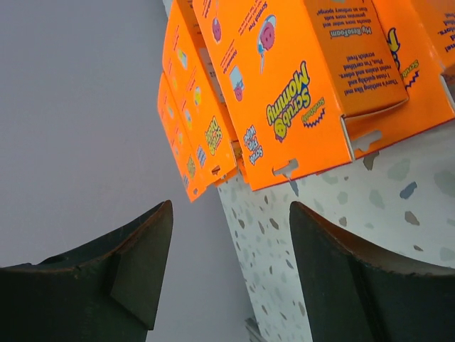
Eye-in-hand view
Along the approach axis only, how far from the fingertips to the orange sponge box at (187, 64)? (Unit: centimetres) Approx. 15.1 centimetres.
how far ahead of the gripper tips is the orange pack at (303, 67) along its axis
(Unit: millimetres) 35 millimetres.
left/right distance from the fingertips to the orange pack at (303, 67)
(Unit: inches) Something like 1.3 inches right.
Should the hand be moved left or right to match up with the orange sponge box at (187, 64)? Left for the orange sponge box at (187, 64).
